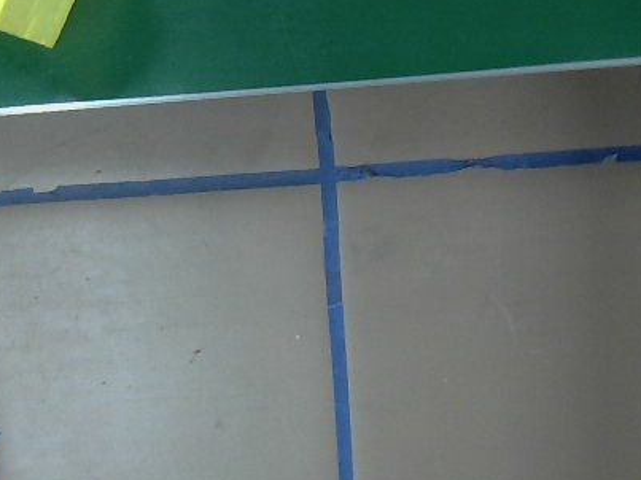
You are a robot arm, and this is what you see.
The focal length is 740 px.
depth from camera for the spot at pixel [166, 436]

50.3 cm

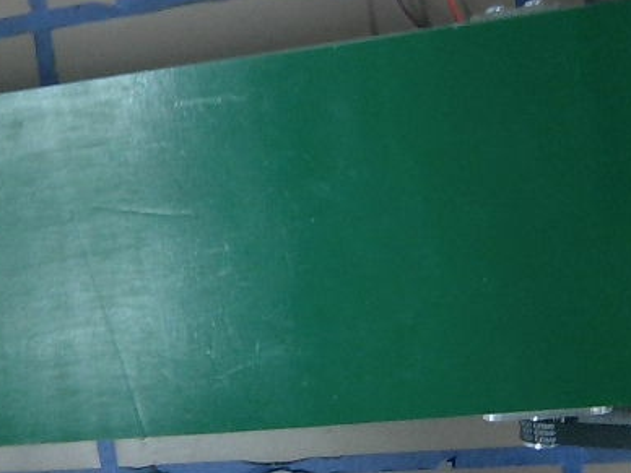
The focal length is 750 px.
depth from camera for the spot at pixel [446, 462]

37.6 cm

